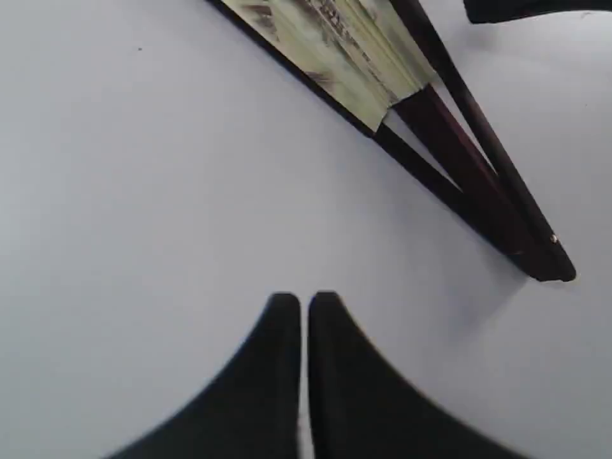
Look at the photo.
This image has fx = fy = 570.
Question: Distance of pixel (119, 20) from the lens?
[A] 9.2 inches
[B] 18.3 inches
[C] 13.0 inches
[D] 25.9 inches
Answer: A

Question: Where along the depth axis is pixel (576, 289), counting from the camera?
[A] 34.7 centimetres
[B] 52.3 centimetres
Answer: A

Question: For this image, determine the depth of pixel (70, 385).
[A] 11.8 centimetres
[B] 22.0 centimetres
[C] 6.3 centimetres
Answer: B

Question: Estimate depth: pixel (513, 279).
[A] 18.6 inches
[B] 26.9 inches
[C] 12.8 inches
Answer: C

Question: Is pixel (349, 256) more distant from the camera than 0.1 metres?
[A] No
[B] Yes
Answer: B

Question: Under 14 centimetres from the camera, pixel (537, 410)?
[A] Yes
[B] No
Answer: B

